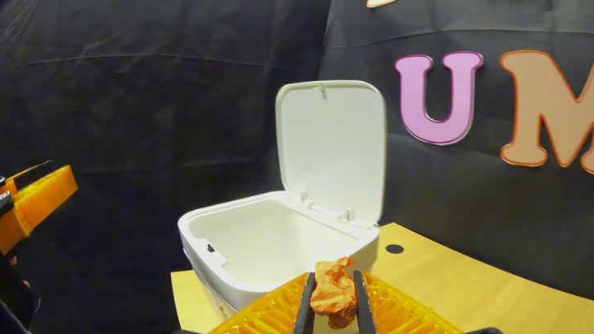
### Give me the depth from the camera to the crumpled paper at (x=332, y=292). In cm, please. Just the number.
11.8

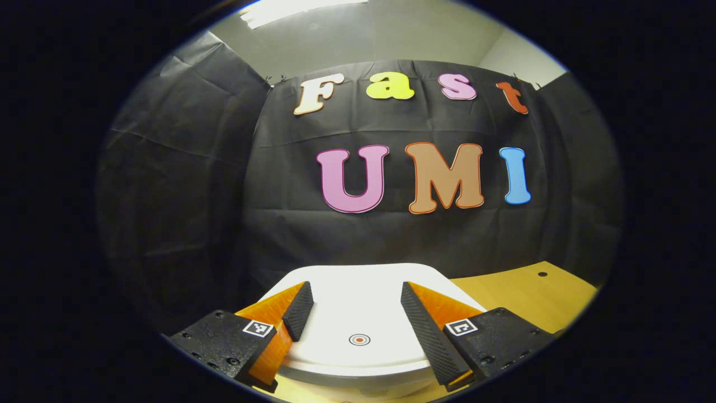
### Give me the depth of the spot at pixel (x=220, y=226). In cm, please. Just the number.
57.5

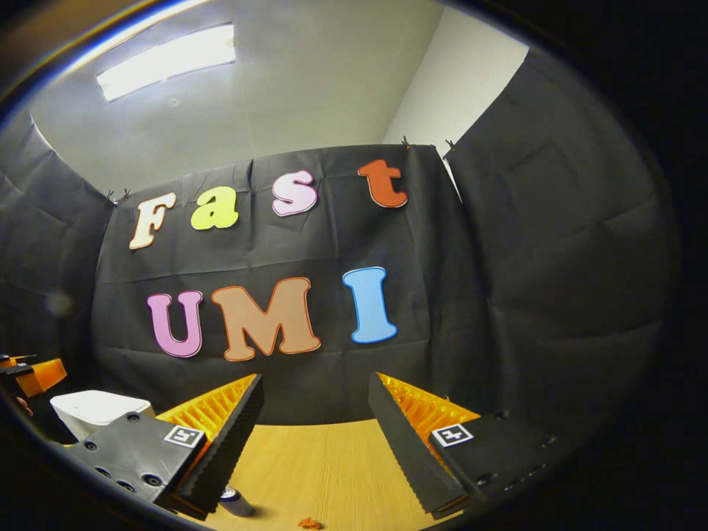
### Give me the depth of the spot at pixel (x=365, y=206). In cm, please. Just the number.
102.5

